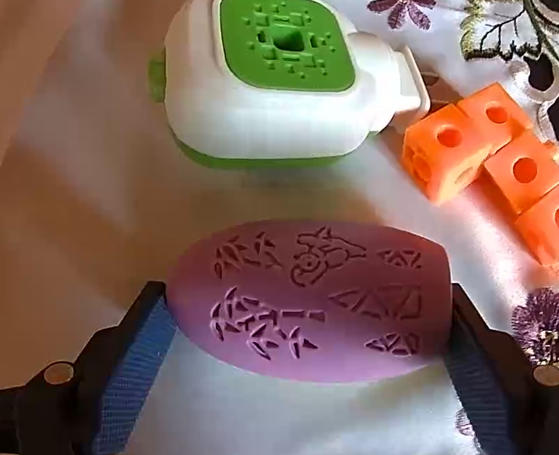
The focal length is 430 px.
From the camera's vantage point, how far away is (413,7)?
0.152 meters

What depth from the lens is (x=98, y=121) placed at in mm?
139

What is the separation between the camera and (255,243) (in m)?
0.105

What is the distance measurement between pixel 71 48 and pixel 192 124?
9.5cm

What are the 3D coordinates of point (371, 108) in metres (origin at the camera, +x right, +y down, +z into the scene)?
(0.024, -0.031, 0.108)

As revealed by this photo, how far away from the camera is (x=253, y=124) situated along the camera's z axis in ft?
0.319

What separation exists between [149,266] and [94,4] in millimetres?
119

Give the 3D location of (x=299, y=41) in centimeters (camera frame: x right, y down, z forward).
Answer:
(0.5, -4.8, 10.4)

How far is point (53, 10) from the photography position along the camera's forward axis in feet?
0.513

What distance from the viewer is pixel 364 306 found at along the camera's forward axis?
9.5 centimetres

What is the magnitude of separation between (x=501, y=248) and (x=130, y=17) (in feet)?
0.542

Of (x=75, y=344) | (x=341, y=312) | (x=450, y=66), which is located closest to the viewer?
(x=341, y=312)

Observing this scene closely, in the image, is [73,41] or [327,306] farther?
[73,41]

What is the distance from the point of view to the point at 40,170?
0.134 meters

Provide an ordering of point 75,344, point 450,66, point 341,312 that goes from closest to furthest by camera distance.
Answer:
point 341,312
point 75,344
point 450,66

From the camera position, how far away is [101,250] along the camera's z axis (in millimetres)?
126

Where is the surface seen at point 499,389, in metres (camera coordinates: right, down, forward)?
(0.041, 0.033, 0.070)

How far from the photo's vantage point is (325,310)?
9.6 cm

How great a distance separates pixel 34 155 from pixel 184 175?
0.060m

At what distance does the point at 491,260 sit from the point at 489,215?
1.5 cm

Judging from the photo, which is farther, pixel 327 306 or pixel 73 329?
pixel 73 329

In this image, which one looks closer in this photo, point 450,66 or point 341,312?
point 341,312

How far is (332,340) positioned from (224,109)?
58 millimetres
